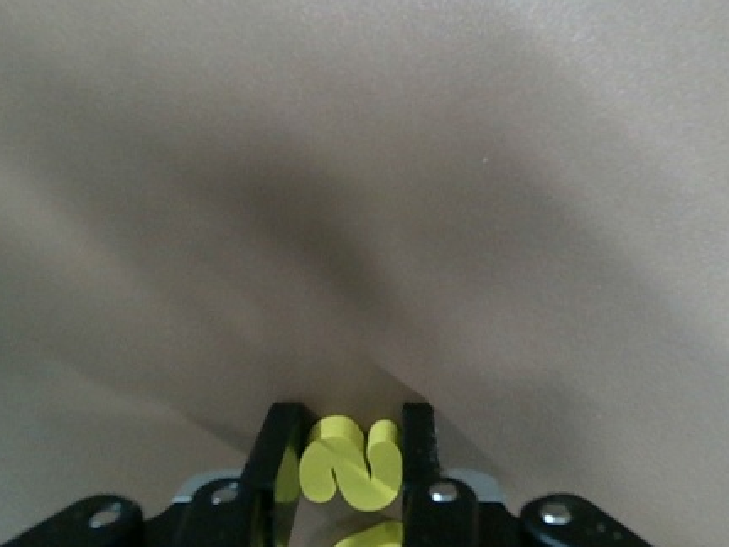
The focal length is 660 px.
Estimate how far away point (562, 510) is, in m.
0.11
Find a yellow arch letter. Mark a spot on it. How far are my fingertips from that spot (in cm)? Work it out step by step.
Where the fingertips would meet: at (348, 442), depth ≈ 16.4 cm
Yellow arch letter: at (353, 461), depth ≈ 14.9 cm
Forward = object depth - fingertip depth = 14.9 - 16.4 = -1.5 cm
Right of the fingertips ≈ 0.2 cm
Down from the fingertips ≈ -0.1 cm
Distance = √(forward² + right² + down²) = √((-1.5)² + 0.2² + (-0.1)²) = 1.5 cm
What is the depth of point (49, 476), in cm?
16.1
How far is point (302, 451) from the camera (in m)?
0.15
